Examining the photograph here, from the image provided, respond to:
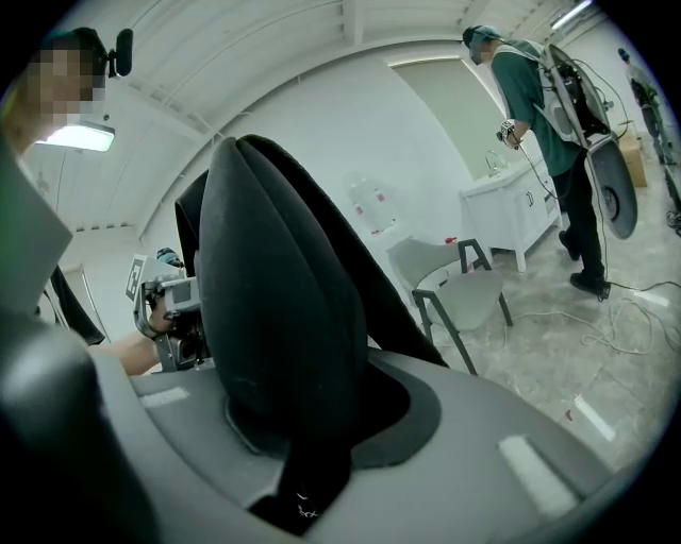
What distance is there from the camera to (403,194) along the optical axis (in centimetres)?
138.5

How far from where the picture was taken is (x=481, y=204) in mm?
1179

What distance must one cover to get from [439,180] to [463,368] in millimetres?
1646

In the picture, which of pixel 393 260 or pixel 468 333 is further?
pixel 393 260

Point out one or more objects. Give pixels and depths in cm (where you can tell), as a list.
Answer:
- bag (281, 339)
- chair (458, 285): 86.7 cm

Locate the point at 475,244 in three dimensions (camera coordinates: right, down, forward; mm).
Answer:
(813, -148, 790)

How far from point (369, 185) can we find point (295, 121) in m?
1.049

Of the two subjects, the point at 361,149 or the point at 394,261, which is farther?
the point at 361,149

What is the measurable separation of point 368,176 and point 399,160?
0.412m

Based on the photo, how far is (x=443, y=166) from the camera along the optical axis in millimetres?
1305

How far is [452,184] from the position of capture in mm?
1338

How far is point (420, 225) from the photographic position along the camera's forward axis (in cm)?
143.8

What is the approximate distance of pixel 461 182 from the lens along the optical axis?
1.326m

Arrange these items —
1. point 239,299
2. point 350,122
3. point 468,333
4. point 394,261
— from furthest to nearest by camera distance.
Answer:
point 350,122 → point 394,261 → point 468,333 → point 239,299

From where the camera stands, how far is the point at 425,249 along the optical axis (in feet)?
3.238

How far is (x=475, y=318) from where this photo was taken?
1.949 feet

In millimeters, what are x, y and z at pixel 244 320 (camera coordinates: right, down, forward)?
(-41, 22, 62)

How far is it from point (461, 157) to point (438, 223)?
2.683 feet
